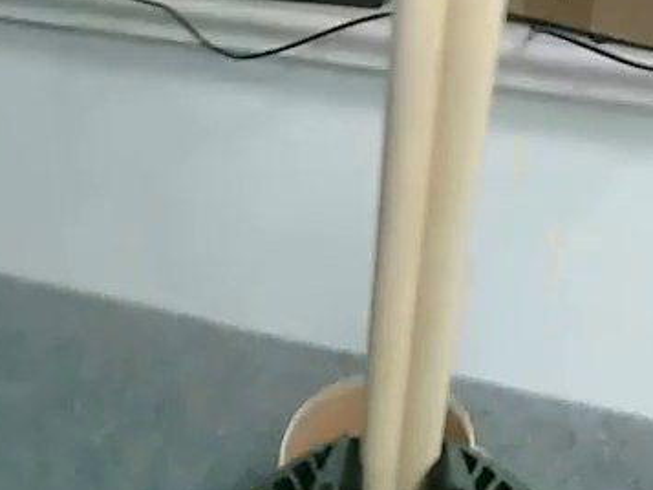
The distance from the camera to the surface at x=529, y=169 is 540 millimeters.
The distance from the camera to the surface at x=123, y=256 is 735 millimeters.
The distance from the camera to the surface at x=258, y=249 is 669 millimeters.
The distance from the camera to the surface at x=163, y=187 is 677 millimeters.
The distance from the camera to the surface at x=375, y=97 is 556 millimeters.
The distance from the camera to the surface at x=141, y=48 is 612 millimeters.
